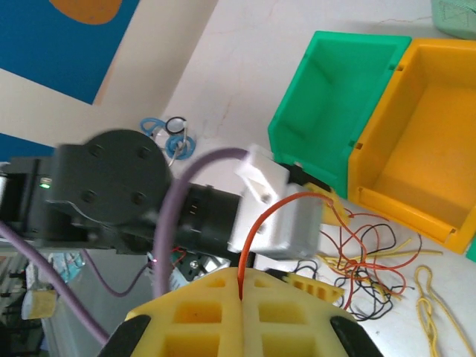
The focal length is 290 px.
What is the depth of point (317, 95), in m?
0.413
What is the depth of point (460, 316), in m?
0.284
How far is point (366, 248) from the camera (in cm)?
35.1
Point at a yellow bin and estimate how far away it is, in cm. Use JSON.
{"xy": [412, 161], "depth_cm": 33.6}
